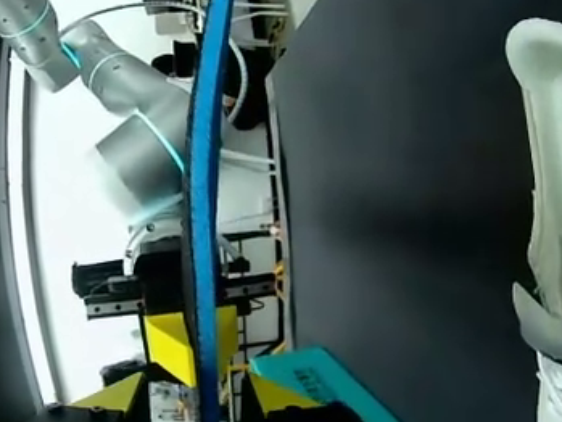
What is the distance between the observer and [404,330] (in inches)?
16.36

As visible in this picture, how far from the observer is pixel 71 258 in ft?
8.90

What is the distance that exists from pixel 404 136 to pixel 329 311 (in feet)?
1.27

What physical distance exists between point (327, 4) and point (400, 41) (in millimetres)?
221

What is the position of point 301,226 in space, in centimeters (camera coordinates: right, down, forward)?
(4.9, 3.5, 79.4)

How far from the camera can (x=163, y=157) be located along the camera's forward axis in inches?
13.45

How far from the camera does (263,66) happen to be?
243.2 centimetres

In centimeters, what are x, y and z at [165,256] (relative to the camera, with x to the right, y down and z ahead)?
(-8.3, 3.3, 23.4)

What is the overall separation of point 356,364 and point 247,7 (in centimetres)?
318.5

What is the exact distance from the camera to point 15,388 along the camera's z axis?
2165 mm

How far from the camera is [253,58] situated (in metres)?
2.39

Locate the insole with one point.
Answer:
(205, 206)

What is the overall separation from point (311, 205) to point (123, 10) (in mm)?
3369

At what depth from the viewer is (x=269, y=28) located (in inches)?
122.30

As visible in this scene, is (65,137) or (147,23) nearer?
(65,137)

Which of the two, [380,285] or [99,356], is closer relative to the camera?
[380,285]

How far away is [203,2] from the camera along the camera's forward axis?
8.460 ft

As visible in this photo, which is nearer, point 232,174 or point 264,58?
point 264,58
